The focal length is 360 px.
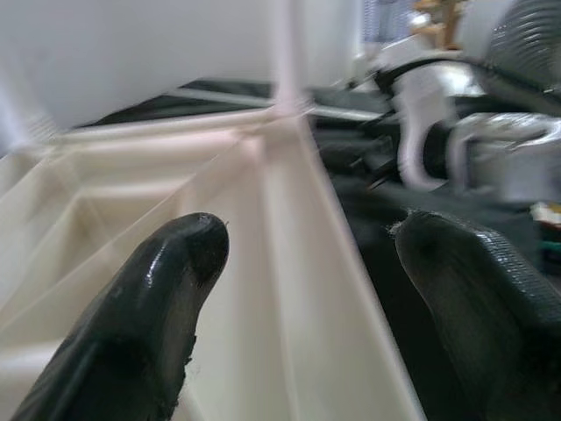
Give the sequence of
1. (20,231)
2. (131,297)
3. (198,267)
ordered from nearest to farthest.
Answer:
(131,297)
(198,267)
(20,231)

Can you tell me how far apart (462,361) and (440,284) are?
0.02 meters

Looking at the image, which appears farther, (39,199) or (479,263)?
(39,199)

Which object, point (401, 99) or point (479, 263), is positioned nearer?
point (479, 263)

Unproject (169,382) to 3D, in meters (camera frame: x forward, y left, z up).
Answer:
(0.067, 0.022, -0.032)

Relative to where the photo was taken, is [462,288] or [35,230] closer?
[462,288]

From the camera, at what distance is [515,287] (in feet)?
0.20

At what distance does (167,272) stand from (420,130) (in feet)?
0.90

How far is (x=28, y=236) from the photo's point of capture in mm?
224

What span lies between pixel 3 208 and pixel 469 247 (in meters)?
0.29

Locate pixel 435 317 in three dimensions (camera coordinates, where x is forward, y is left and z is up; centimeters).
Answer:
(8.3, -3.5, -2.4)

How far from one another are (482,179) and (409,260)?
0.721ft

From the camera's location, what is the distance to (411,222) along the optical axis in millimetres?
93

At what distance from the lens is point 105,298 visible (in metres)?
0.06

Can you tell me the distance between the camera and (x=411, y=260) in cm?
9.4

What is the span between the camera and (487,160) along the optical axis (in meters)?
0.27

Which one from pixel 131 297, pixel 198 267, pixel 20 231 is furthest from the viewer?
pixel 20 231

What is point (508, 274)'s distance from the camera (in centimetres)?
6.3

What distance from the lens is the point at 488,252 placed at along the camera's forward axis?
0.223 ft

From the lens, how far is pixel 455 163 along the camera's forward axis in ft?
0.94

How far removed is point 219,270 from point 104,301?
3.9 centimetres

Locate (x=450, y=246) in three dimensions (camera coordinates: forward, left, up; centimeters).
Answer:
(7.8, -3.6, -0.8)

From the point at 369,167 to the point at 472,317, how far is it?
0.906 ft
